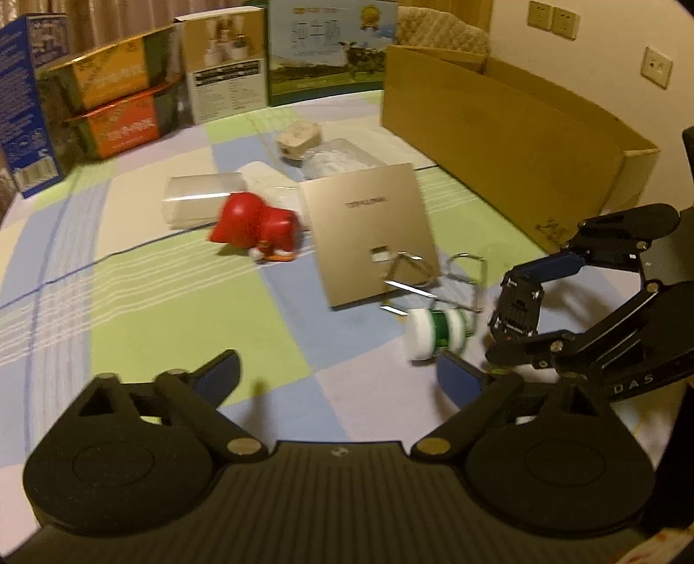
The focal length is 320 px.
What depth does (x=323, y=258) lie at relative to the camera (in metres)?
0.214

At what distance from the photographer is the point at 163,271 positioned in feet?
0.776

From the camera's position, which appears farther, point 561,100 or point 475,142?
point 561,100

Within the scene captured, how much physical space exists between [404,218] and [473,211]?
0.128m

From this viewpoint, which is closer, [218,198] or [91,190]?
[218,198]

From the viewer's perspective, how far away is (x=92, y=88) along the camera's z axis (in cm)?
28.4

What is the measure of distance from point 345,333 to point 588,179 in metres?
0.230

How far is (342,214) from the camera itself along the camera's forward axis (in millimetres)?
217

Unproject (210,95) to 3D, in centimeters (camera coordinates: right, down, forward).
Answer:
(-20.2, -28.1, 42.2)

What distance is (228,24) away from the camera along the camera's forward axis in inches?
13.90

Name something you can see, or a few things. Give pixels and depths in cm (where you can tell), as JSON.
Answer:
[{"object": "green-and-white bottle", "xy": [438, 334], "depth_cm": 17.5}, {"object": "white bottle", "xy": [269, 178], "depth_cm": 30.4}, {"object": "open cardboard box", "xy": [512, 139], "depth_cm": 25.5}, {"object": "clear plastic tube", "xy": [200, 200]}, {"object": "red toy", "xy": [256, 228], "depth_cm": 24.1}, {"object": "gold square box", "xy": [371, 234], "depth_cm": 21.9}]

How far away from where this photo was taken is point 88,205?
0.300 m

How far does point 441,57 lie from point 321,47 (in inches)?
8.13

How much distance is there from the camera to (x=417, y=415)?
0.168 metres

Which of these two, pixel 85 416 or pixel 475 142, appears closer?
pixel 85 416

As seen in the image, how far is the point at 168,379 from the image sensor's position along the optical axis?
8.8 centimetres

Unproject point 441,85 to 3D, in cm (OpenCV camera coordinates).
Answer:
(11.5, -21.2, 30.6)

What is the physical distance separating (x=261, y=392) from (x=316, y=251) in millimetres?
97
